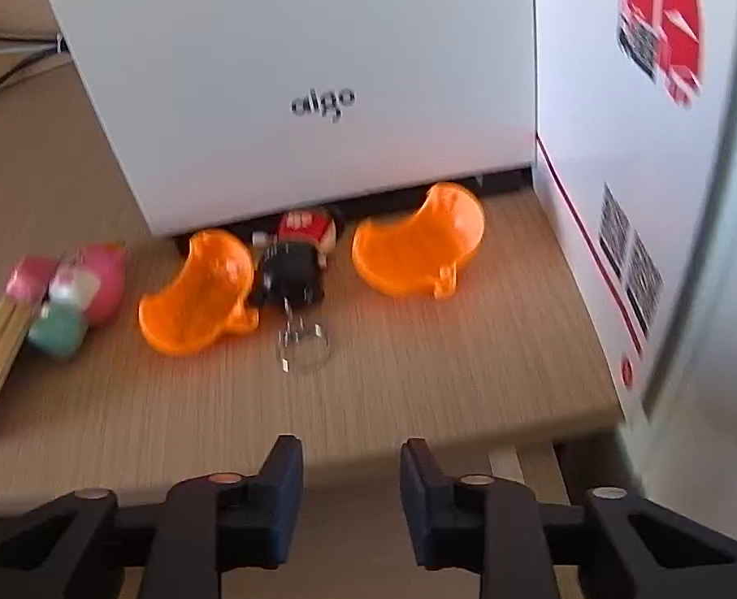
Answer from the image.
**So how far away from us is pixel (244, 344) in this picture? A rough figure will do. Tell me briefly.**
The estimated depth of pixel (244, 344) from the camera is 0.28 meters.

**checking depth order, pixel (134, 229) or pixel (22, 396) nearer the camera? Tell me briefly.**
Measured from the camera, the closer of pixel (134, 229) and pixel (22, 396) is pixel (22, 396).

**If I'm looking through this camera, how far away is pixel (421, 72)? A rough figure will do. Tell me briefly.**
In camera coordinates, pixel (421, 72) has a depth of 0.27 meters.

